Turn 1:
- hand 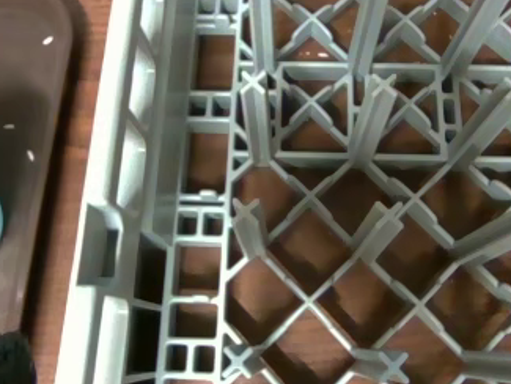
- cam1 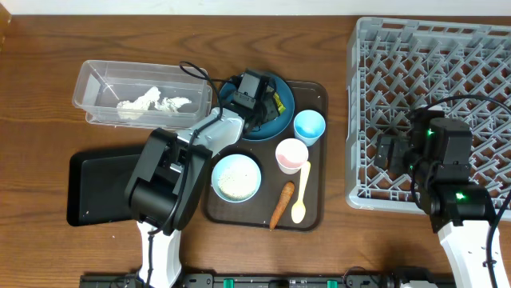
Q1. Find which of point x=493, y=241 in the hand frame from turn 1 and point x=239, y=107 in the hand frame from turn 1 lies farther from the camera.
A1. point x=239, y=107 in the hand frame from turn 1

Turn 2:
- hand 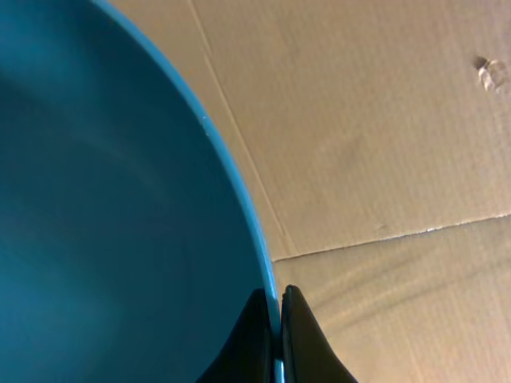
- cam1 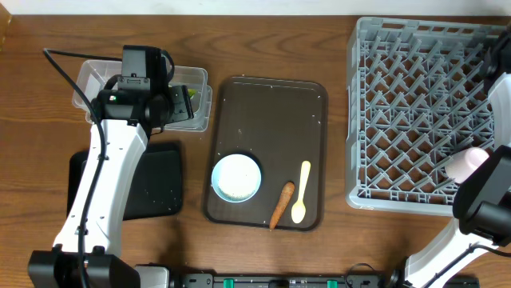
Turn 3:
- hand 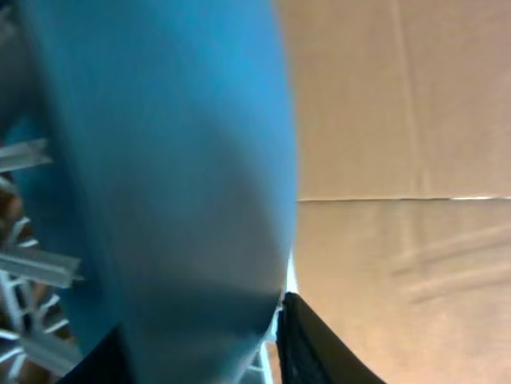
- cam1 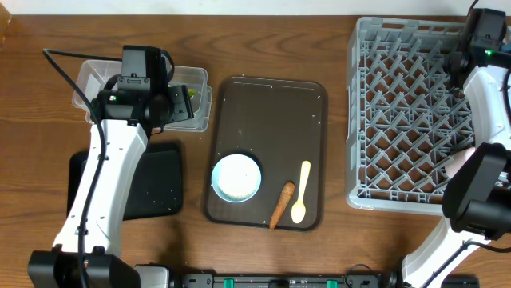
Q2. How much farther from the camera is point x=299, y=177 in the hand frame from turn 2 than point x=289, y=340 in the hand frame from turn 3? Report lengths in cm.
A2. 22.9 cm

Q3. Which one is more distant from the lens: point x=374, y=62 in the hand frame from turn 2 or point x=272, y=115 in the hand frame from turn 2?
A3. point x=272, y=115 in the hand frame from turn 2

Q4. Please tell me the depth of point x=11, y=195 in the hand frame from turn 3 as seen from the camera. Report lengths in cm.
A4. 21.2 cm

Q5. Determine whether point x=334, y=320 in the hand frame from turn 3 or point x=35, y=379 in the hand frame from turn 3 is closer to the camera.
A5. point x=35, y=379 in the hand frame from turn 3

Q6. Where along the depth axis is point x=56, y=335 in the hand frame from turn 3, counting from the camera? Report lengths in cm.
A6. 22.6 cm

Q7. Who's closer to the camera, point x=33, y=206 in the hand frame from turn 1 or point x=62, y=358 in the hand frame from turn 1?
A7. point x=62, y=358 in the hand frame from turn 1

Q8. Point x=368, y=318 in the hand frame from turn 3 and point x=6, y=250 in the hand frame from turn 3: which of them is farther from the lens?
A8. point x=368, y=318 in the hand frame from turn 3

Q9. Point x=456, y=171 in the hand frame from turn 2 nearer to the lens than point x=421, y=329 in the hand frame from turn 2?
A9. yep

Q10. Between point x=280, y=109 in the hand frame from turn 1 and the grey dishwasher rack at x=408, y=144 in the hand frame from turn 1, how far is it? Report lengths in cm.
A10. 7.4 cm

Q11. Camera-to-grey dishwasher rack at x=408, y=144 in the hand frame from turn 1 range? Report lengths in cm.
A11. 28.2 cm

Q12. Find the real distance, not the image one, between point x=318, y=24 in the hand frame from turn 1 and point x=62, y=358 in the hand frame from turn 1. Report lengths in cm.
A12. 21.4 cm

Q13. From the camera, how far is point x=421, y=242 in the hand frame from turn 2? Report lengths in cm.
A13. 29.6 cm

